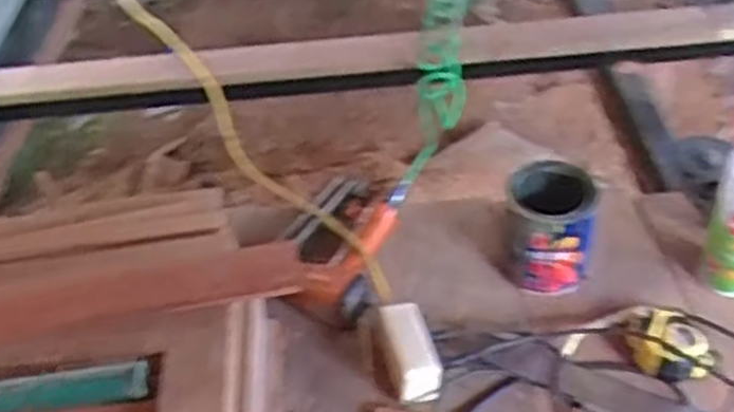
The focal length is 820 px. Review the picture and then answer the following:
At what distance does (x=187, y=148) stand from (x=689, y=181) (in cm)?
169.5

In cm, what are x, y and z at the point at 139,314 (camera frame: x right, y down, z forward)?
(-22.0, 10.5, 78.2)

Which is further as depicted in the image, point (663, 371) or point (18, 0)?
point (18, 0)

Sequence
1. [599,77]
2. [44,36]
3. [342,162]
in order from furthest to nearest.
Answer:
[342,162] → [44,36] → [599,77]

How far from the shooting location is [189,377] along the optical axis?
722mm

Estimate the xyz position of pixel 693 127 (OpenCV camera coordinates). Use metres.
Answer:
(1.063, -0.256, 2.698)

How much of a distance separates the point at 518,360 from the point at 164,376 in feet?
1.266

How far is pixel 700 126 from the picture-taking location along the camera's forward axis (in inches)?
108.15

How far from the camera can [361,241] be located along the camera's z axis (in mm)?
1043

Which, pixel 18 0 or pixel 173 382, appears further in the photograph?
pixel 18 0

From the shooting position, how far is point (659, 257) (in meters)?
1.015

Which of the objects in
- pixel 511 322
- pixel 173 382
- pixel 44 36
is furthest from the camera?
pixel 44 36

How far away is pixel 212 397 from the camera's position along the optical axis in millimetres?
698

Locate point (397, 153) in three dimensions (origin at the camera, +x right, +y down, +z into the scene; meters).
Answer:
(0.103, -0.179, 2.807)

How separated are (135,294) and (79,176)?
1761 mm

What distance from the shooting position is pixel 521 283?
100.5 cm

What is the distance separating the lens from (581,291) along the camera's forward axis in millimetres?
969

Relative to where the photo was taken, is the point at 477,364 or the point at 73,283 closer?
the point at 73,283

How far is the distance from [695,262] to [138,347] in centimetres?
68.8

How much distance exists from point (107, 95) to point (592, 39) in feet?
2.841

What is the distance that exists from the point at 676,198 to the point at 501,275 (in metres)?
0.249

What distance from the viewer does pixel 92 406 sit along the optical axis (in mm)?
705

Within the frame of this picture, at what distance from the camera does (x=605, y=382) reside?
0.882 m
